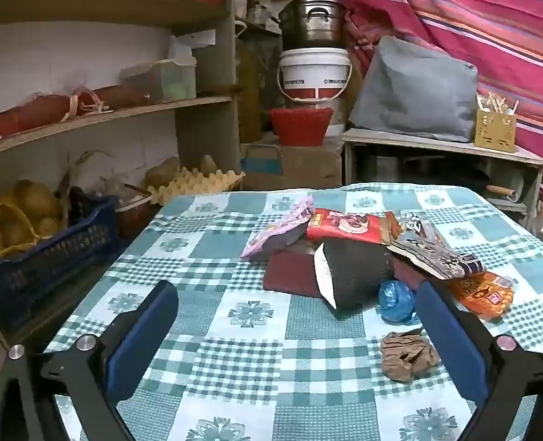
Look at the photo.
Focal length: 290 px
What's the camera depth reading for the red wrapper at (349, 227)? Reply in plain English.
The red wrapper at (349, 227) is at a depth of 34.6 centimeters.
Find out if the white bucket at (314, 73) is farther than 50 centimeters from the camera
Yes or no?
Yes.
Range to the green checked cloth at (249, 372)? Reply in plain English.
Relative to the camera, the green checked cloth at (249, 372) sits at a depth of 23.5 centimeters.
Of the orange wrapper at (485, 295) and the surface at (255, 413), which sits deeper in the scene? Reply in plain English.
Seen from the camera, of the orange wrapper at (485, 295) and the surface at (255, 413) the further one is the orange wrapper at (485, 295).
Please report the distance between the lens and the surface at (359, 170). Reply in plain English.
Looking through the camera, the surface at (359, 170) is about 108.2 centimeters away.
